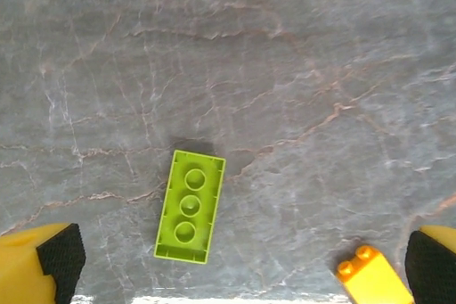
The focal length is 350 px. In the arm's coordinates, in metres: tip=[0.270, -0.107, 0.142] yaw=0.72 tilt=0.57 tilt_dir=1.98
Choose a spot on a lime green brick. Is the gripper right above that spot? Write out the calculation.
Lime green brick: at (190, 206)
Going straight down, the gripper lands at: (208, 186)
Error right in the picture ≈ -0.011 m
Error up in the picture ≈ -0.011 m
Picture right, in the arm's axes = (cos(yaw), sin(yaw)) = (cos(0.72), sin(0.72)) = (0.752, 0.659)
Picture up, in the arm's axes = (-sin(yaw), cos(yaw)) = (-0.659, 0.752)
Move = error right × picture right + error up × picture up = -0.011 × (0.752, 0.659) + (-0.011) × (-0.659, 0.752) = (-0.001, -0.016) m
New position = tip + move = (0.270, -0.107) + (-0.001, -0.016) = (0.269, -0.123) m
Length of the move = √((-0.001)² + (-0.016)²) = 0.016 m
Lined up (within 0.02 m)? 0.016 < 0.02, so yes
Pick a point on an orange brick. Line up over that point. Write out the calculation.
Orange brick: at (377, 293)
Going straight down, the gripper lands at: (208, 186)
Error right in the picture ≈ 0.106 m
Error up in the picture ≈ -0.069 m
Picture right, in the arm's axes = (cos(yaw), sin(yaw)) = (cos(0.72), sin(0.72)) = (0.752, 0.659)
Picture up, in the arm's axes = (-sin(yaw), cos(yaw)) = (-0.659, 0.752)
Move = error right × picture right + error up × picture up = 0.106 × (0.752, 0.659) + (-0.069) × (-0.659, 0.752) = (0.125, 0.018) m
New position = tip + move = (0.270, -0.107) + (0.125, 0.018) = (0.395, -0.089) m
Length of the move = √(0.125² + 0.018²) = 0.126 m
Already lined up (within 0.02 m)? 0.126 ≥ 0.02, so no
